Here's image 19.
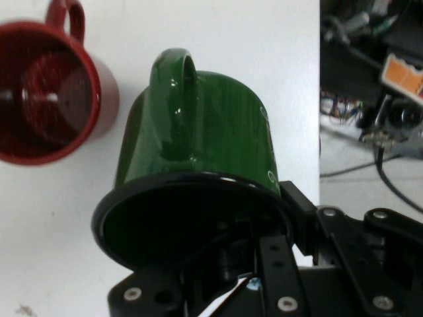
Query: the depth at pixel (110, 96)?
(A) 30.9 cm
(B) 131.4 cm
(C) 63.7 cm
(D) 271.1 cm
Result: A
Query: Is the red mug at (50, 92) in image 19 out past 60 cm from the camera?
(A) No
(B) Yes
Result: A
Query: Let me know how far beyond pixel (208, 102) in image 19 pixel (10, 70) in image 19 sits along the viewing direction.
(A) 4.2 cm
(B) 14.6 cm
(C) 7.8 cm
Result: B
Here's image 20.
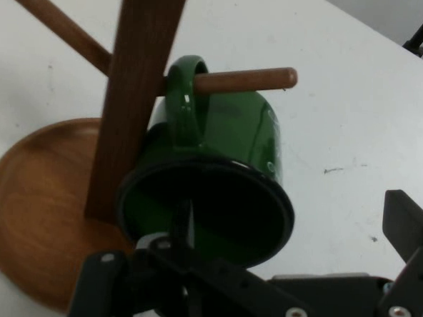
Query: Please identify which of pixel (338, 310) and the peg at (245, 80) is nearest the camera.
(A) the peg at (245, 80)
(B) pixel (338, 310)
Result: B
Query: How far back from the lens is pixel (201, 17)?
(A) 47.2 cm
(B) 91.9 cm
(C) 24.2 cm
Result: A
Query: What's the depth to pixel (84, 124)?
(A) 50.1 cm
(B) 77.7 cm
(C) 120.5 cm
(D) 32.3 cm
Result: D
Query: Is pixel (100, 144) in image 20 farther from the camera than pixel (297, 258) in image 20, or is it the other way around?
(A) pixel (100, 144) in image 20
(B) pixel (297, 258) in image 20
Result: B
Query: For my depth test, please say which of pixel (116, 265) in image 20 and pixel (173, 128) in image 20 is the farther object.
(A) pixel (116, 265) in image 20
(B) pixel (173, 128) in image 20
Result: B
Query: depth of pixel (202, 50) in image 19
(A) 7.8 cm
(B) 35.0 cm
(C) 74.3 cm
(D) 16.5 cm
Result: B
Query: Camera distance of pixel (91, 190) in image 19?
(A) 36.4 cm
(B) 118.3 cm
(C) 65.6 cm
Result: A
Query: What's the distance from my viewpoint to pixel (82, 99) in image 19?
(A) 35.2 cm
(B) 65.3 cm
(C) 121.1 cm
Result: A
